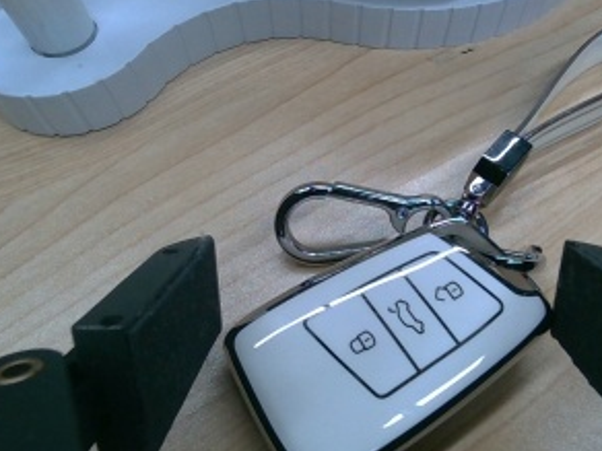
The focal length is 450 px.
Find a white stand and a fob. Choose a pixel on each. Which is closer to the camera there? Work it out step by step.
White stand: pixel (67, 58), depth: about 13.3 cm
Fob: pixel (370, 349), depth: about 9.2 cm
Comparison: 9.2 < 13.3
Closer: fob
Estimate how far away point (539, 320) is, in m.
0.09
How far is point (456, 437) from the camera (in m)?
0.10
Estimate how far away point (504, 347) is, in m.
0.09
